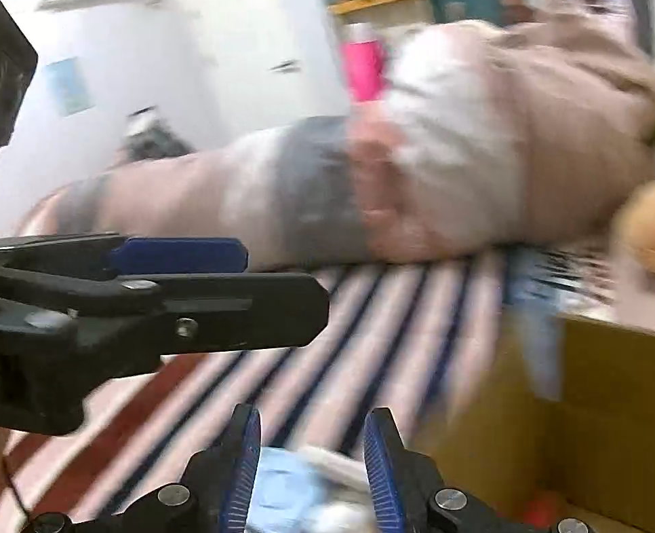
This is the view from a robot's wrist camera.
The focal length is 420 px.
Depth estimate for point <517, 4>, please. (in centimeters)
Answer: 220.0
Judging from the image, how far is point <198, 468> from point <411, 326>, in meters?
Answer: 0.472
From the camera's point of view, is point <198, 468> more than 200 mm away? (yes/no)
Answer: no
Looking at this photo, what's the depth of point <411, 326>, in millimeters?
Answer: 532
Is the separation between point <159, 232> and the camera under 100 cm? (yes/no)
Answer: yes
